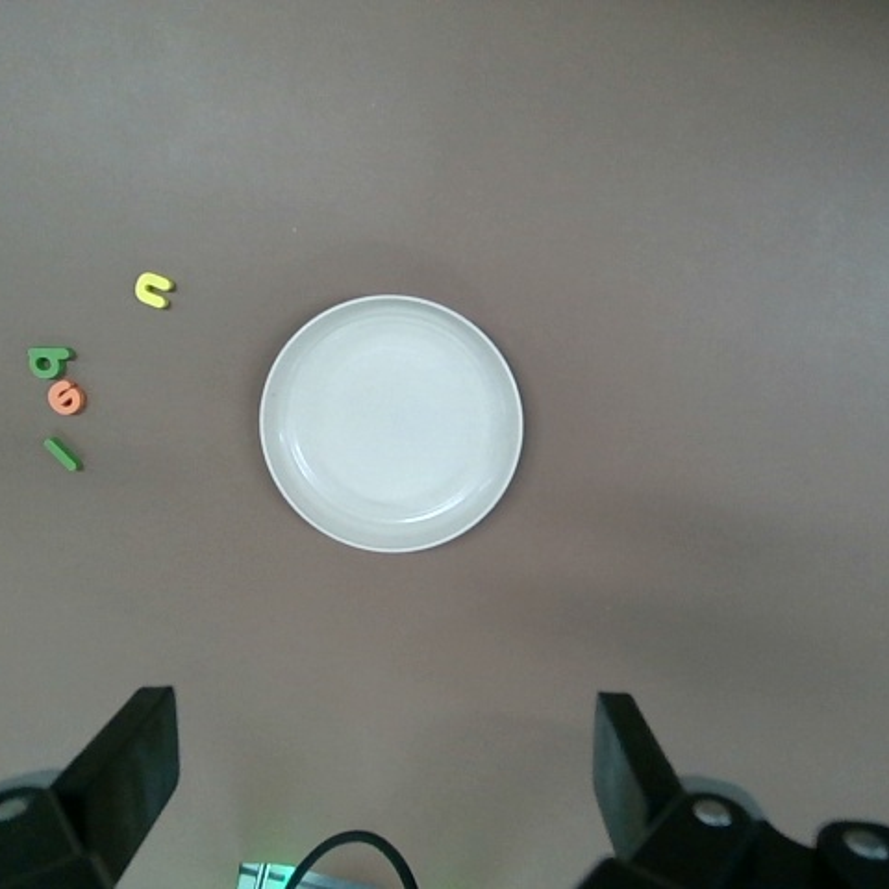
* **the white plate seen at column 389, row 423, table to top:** 18 mm
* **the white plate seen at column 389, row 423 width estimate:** 199 mm
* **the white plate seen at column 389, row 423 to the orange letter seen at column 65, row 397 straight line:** 257 mm
